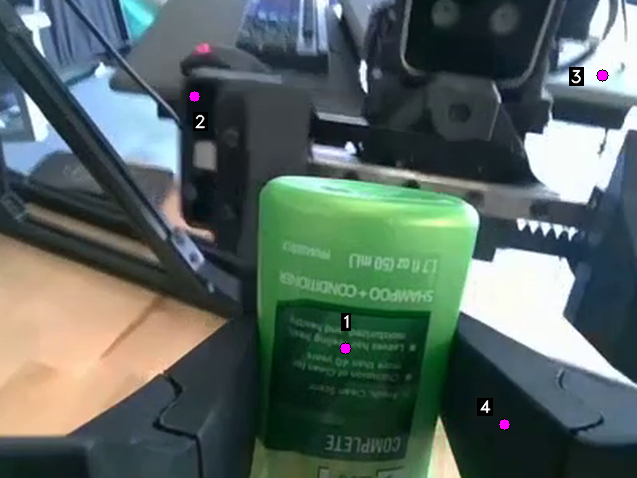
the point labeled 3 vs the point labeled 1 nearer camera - the point labeled 1
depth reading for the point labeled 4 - 0.07 metres
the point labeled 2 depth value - 0.15 metres
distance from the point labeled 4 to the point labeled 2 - 0.12 metres
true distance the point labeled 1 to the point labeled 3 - 0.81 metres
